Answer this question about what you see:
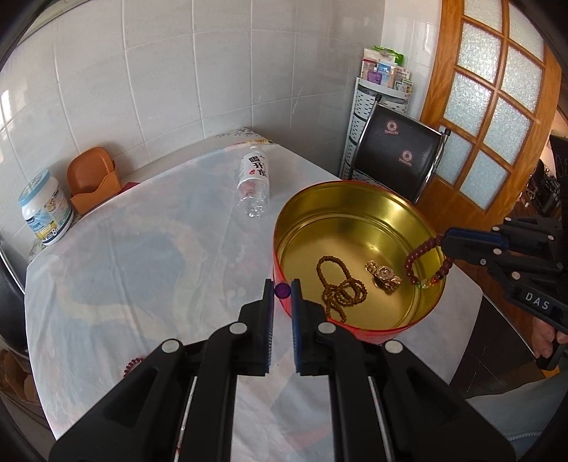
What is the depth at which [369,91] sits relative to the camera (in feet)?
2.840

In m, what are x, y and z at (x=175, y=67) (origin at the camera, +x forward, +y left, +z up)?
(0.422, 0.296, 0.462)

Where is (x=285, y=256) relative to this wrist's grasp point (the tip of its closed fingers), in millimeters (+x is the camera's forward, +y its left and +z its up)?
(225, -7, -3)

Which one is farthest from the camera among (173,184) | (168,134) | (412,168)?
(412,168)

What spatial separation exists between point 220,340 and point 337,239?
33.7 centimetres

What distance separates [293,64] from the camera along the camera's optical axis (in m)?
0.661

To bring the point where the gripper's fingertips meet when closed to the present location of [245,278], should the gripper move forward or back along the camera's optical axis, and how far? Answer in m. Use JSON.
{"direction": "forward", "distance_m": 0.200}

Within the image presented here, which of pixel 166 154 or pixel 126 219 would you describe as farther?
pixel 166 154

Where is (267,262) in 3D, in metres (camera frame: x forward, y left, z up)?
(0.351, 0.023, -0.048)

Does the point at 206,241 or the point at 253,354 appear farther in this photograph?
the point at 206,241

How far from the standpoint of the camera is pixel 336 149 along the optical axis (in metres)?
1.232

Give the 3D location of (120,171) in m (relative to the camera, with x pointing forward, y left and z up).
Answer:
(0.501, 0.480, 0.183)

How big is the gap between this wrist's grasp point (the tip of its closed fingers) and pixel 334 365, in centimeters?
7.3

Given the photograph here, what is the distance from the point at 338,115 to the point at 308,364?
1228 mm

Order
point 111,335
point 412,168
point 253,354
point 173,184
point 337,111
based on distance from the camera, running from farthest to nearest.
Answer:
point 337,111 → point 412,168 → point 173,184 → point 111,335 → point 253,354

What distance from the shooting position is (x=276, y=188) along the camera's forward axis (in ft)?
1.558

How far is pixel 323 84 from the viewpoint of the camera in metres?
0.826

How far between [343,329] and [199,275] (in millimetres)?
297

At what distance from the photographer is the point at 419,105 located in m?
0.903

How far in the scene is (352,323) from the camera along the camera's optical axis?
0.283m

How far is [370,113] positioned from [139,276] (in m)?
1.027

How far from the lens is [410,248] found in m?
0.367

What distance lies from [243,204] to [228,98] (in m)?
0.462

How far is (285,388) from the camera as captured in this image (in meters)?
0.225

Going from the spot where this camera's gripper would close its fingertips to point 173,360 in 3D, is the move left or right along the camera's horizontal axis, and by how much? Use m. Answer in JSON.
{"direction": "left", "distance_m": 0.037}

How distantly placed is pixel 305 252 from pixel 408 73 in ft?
3.880
